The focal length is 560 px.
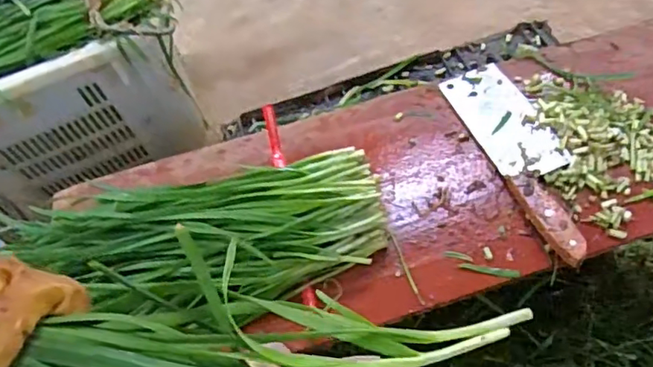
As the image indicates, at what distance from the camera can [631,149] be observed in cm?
59.8

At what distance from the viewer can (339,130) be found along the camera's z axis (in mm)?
677

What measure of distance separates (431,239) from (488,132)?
0.15 meters

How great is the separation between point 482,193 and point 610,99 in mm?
207

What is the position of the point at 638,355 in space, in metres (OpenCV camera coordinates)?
(0.389, 0.214, 0.658)

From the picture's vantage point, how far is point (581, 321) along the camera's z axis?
2.218 ft

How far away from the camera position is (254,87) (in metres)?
1.26

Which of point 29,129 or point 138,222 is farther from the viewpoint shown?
point 29,129

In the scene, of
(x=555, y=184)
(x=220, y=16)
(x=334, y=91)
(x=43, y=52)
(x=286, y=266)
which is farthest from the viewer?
(x=220, y=16)

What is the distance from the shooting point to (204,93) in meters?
1.24

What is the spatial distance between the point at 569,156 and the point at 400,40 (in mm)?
800

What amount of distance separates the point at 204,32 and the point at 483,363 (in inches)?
38.69

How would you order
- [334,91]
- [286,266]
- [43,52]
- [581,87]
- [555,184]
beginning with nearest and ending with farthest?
[286,266], [555,184], [581,87], [334,91], [43,52]

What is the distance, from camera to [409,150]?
2.084 ft

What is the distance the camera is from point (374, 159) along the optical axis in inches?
24.87

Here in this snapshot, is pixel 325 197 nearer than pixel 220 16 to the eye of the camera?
Yes

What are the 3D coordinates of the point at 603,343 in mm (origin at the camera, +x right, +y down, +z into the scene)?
(345, 199, 662)

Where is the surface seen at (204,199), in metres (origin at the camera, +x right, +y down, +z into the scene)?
(-0.114, 0.015, 0.546)

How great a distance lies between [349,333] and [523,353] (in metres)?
0.48

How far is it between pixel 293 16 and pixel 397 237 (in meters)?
0.93

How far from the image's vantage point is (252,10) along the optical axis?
54.38 inches

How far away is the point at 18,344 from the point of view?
0.25 meters

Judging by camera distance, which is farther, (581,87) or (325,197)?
(581,87)
